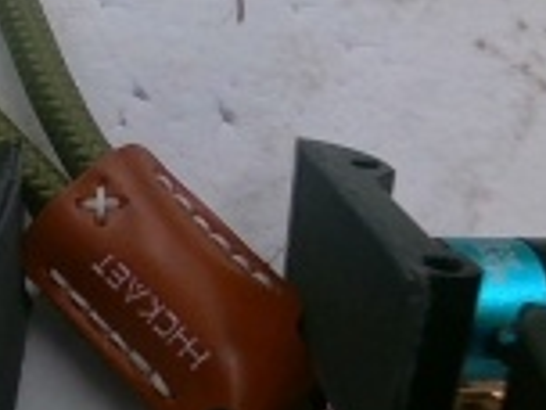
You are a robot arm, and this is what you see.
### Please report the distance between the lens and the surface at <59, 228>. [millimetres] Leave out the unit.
91

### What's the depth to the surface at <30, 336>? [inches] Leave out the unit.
3.8

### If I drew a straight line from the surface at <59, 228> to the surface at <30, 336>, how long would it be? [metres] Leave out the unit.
0.016

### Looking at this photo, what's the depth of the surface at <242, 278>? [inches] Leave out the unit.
3.7

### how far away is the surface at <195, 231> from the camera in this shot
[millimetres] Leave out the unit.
94

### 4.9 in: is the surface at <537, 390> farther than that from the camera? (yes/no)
No

